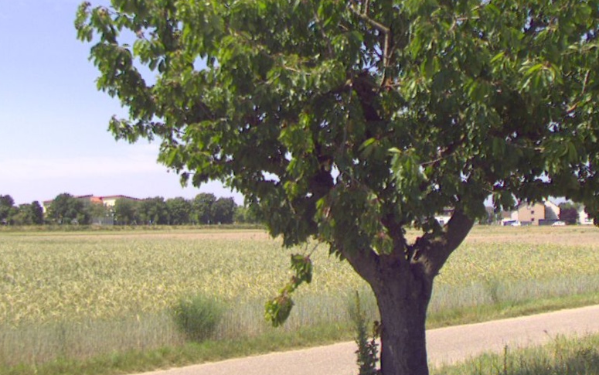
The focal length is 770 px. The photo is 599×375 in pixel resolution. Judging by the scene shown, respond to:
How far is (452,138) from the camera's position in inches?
267

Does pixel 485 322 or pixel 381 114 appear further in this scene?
pixel 485 322

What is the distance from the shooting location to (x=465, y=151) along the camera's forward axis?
672 cm

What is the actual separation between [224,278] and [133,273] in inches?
111

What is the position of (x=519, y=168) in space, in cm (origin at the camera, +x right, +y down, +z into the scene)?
(211, -17, 757)

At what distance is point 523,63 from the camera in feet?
18.1

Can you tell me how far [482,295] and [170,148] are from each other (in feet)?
49.5

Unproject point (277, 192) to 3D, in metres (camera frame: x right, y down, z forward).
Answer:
(-0.21, 0.05, 6.88)

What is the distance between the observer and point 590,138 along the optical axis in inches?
275

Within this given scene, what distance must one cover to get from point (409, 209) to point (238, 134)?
2481 mm

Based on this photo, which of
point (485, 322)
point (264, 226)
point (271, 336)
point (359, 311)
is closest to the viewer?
point (264, 226)

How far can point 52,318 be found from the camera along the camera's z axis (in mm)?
12677

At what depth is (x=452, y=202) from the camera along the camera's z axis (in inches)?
276

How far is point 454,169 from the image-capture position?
7896 mm

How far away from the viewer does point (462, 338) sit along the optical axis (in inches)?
647

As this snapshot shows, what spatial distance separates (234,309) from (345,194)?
9817 mm

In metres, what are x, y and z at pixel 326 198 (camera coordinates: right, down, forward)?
(0.21, 0.09, 6.25)

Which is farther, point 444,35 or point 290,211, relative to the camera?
point 290,211

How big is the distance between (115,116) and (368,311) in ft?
11.2

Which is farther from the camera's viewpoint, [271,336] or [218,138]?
[271,336]

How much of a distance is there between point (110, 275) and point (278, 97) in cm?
1265

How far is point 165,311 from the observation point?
1469 centimetres

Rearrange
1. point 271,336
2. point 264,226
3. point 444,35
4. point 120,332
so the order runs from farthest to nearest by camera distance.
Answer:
point 271,336 > point 120,332 > point 264,226 > point 444,35
